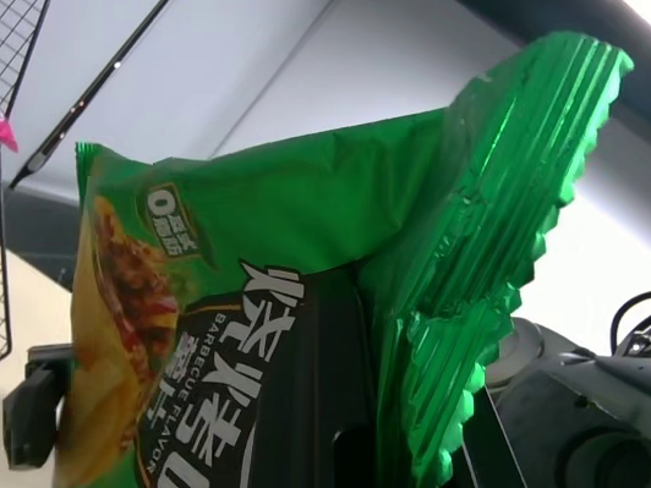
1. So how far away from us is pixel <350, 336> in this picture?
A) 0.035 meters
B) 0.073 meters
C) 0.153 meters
B)
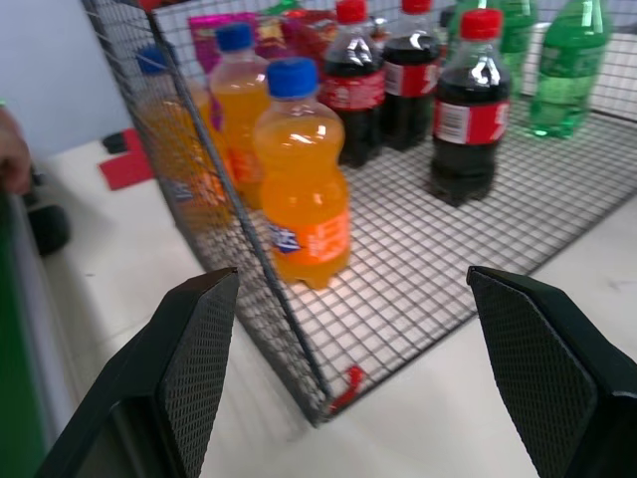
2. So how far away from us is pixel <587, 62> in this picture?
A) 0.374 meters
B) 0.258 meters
A)
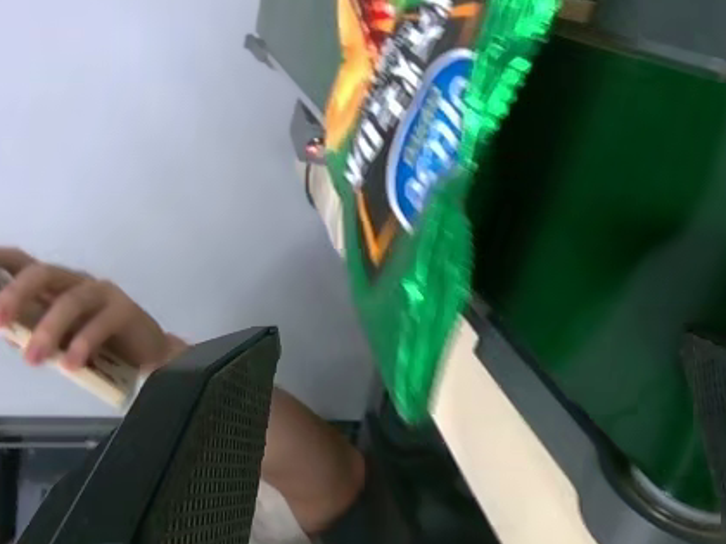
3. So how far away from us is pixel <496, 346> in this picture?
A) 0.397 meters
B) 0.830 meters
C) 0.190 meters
C)
